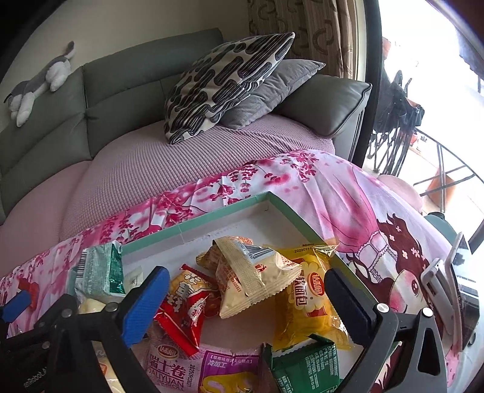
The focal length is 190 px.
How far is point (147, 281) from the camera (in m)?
0.086
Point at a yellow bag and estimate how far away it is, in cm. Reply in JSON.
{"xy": [311, 302], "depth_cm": 11.6}
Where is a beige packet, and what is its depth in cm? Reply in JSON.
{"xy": [254, 277], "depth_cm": 12.0}
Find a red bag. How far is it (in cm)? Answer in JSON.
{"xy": [184, 305], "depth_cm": 12.0}
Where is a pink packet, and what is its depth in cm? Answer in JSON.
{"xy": [188, 365], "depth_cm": 9.3}
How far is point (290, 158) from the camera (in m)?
0.351
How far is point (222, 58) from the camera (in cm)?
34.2
